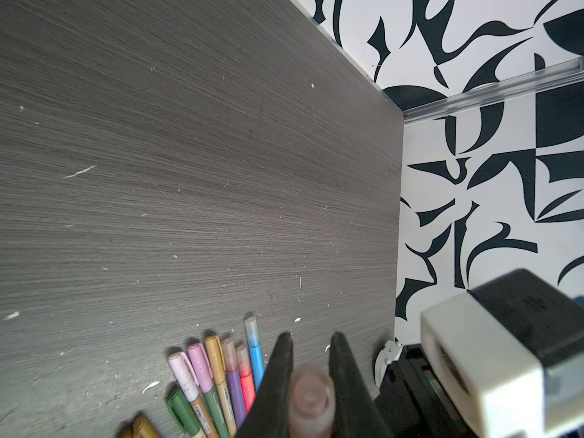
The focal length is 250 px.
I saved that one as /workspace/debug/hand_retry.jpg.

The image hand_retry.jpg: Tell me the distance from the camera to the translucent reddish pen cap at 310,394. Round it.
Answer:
Seen from the camera, the translucent reddish pen cap at 310,394 lies at a depth of 7 centimetres.
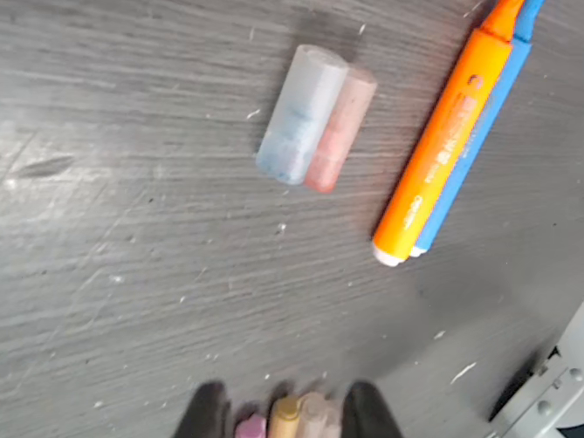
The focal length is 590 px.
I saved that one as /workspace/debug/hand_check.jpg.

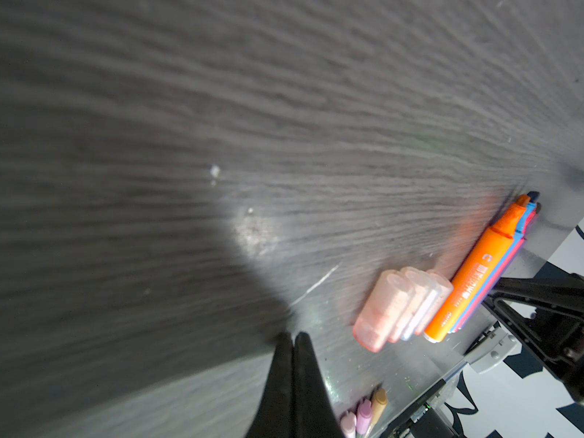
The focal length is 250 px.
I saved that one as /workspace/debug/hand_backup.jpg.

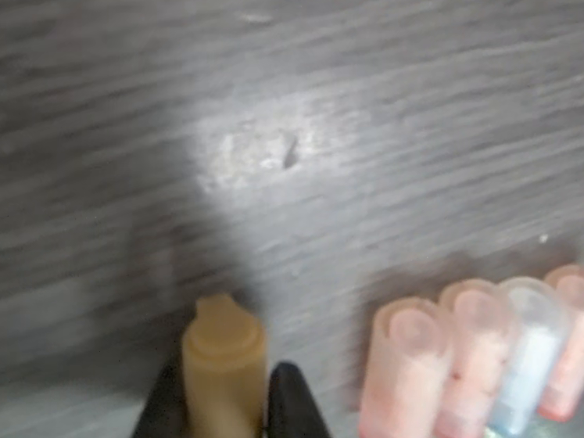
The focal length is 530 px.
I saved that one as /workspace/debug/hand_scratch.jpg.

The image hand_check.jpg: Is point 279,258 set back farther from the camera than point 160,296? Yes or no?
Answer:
Yes.
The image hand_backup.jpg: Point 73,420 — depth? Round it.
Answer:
The depth at point 73,420 is 6 centimetres.
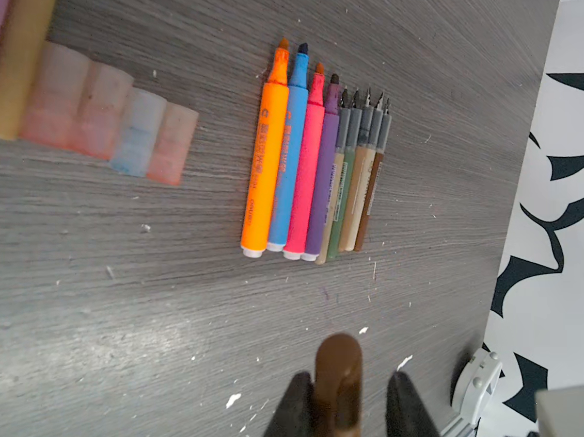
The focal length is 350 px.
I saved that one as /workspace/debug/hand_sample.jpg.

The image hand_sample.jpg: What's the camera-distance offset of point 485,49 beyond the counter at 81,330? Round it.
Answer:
Along the optical axis, point 485,49 lies beyond the counter at 81,330 by 19 centimetres.
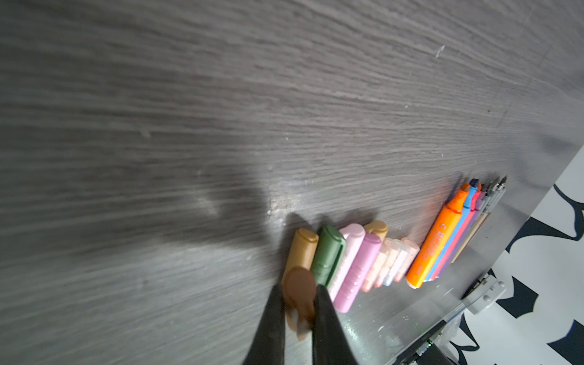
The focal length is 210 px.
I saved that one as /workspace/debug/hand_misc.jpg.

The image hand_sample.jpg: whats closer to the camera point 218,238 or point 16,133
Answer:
Measured from the camera, the closer of point 218,238 and point 16,133 is point 16,133.
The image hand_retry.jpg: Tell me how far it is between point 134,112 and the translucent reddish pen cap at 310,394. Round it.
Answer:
Measured point to point, point 134,112 and the translucent reddish pen cap at 310,394 are 30 centimetres apart.
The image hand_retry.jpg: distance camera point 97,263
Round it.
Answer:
Point 97,263 sits 25 centimetres from the camera.
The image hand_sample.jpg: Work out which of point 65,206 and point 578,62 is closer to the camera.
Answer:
For point 65,206 versus point 578,62, closer to the camera is point 65,206.
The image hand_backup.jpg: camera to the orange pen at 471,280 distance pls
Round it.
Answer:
Seen from the camera, the orange pen at 471,280 lies at a depth of 18 centimetres.
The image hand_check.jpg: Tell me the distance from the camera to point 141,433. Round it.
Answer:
Point 141,433 lies at roughly 23 centimetres from the camera.
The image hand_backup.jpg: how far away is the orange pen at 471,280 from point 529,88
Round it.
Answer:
The estimated distance from the orange pen at 471,280 to point 529,88 is 12 centimetres.
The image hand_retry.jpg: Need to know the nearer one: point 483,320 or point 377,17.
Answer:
The nearer to the camera, of point 483,320 and point 377,17, is point 483,320.
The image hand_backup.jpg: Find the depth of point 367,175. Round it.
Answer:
The depth of point 367,175 is 7 centimetres.
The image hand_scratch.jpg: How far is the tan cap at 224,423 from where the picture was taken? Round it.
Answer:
The distance between the camera and the tan cap at 224,423 comes out to 9 centimetres.
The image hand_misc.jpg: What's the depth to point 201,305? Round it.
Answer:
Point 201,305 appears at a camera distance of 11 centimetres.
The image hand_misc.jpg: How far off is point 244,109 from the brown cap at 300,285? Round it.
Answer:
As the crow flies, the brown cap at 300,285 to point 244,109 is 7 centimetres.
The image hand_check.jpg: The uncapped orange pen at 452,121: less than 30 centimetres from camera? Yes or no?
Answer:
Yes.
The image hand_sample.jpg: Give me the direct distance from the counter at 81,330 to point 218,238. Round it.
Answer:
In the real scene, the counter at 81,330 and point 218,238 are separated by 7 centimetres, point to point.
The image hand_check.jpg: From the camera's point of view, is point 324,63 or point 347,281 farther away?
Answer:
Of point 347,281 and point 324,63, the camera is farther from point 347,281.
